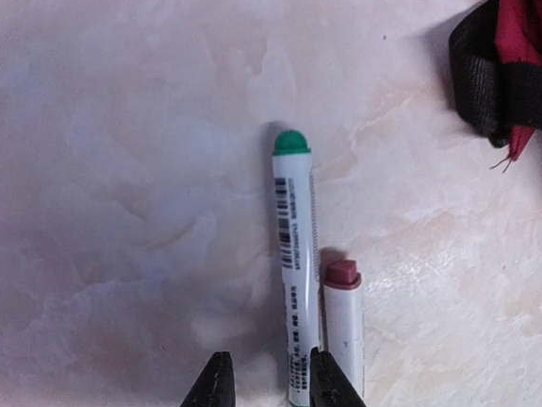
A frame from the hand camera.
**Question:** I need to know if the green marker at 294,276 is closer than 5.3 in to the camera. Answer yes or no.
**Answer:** yes

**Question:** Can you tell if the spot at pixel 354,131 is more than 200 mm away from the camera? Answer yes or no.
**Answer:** no

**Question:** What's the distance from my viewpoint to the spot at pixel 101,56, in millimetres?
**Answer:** 92 mm

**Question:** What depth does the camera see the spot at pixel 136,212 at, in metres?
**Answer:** 0.099 m

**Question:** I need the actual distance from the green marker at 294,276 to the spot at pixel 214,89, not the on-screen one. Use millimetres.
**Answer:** 63 mm

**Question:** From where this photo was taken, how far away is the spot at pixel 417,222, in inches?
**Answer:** 4.5 in

